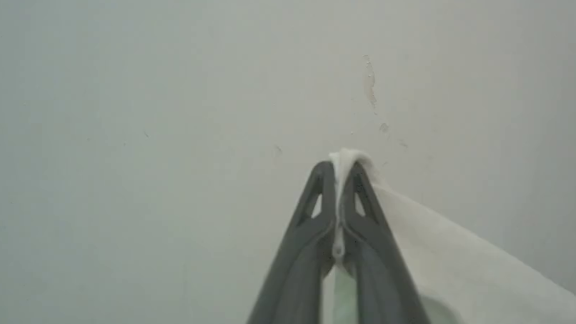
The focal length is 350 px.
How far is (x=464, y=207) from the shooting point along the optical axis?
0.60 metres

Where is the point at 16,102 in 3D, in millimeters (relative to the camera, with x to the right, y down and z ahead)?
(-377, -84, 543)

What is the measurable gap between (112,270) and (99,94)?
0.26 m

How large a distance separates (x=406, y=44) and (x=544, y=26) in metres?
0.28

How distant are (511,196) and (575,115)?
0.21m

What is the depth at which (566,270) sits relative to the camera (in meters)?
0.63

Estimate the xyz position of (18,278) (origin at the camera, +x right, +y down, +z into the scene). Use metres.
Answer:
(-0.384, 0.167, 0.568)

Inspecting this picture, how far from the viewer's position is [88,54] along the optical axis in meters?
0.54

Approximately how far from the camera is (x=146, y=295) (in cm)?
58.3

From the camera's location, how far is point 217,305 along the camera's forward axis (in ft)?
1.94

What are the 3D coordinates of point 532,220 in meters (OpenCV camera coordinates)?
(0.470, 0.116, 0.611)

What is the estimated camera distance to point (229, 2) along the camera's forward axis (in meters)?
0.54

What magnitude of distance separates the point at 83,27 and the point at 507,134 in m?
0.70

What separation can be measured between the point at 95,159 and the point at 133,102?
0.10 metres

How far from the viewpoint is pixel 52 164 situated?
0.56 meters

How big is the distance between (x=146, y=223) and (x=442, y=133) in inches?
19.61

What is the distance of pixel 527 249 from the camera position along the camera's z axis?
0.62m

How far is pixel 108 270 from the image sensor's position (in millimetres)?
576
